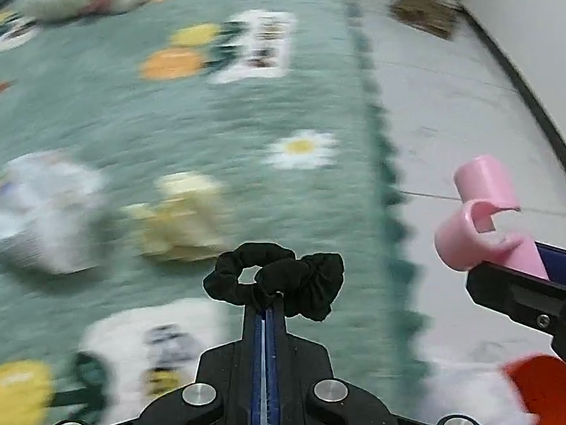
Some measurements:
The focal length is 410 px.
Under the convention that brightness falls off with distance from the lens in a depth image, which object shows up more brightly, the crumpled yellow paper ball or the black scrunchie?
The black scrunchie

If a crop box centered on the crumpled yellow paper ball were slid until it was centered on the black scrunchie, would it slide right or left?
Right

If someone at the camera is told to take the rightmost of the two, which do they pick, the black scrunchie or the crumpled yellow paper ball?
The black scrunchie

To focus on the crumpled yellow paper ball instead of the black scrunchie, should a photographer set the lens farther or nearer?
Farther

